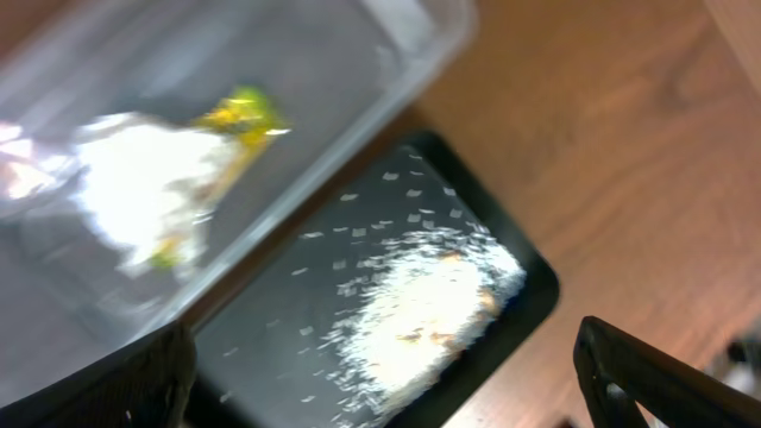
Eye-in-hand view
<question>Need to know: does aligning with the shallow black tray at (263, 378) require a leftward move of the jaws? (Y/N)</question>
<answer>Y</answer>
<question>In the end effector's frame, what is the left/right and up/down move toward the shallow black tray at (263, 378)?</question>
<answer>92 mm to the left and 178 mm down</answer>
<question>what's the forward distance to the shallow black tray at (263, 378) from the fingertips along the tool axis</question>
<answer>Approximately 153 mm</answer>
